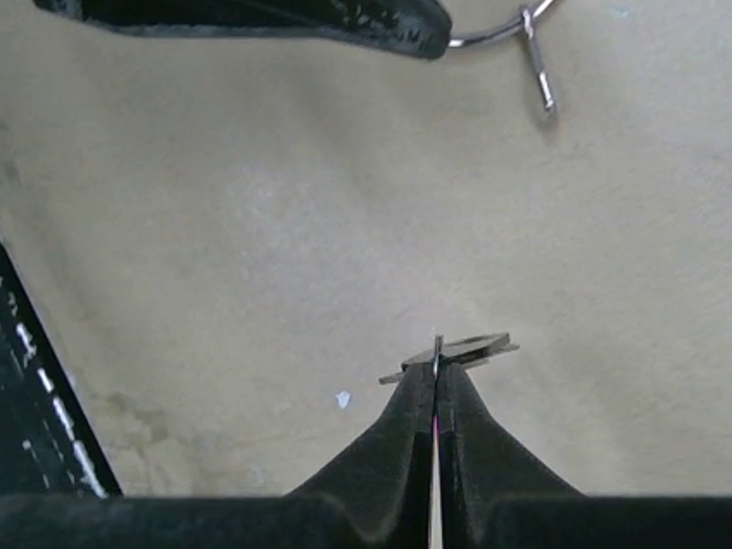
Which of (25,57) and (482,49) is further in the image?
(25,57)

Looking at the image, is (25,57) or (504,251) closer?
(504,251)

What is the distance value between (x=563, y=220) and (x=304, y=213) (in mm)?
89

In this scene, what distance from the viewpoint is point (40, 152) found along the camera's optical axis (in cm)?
28.0

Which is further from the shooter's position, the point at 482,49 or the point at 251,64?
the point at 251,64

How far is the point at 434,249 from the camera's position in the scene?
22.4 centimetres

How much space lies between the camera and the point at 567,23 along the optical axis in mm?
211

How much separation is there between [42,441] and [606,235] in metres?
0.223

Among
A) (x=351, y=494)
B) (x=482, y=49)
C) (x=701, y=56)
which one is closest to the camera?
(x=351, y=494)

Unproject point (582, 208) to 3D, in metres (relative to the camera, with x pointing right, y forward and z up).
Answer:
(0.068, 0.208, 0.021)

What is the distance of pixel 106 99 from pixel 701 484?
0.250 metres

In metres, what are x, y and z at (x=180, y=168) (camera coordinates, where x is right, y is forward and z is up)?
(-0.067, 0.258, 0.039)

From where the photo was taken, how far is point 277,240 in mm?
244

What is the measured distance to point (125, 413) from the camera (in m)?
0.264

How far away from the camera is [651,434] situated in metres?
0.198

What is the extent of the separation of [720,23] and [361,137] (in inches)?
4.65

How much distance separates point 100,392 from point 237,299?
0.068 m

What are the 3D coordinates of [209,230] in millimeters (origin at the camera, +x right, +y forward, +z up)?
(-56, 253, 16)

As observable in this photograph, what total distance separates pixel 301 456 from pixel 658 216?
14.4 cm

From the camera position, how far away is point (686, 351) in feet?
0.642

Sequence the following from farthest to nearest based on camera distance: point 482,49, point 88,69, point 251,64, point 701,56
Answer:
point 88,69, point 251,64, point 482,49, point 701,56

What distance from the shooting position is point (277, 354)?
243 mm

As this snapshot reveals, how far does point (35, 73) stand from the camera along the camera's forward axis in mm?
282
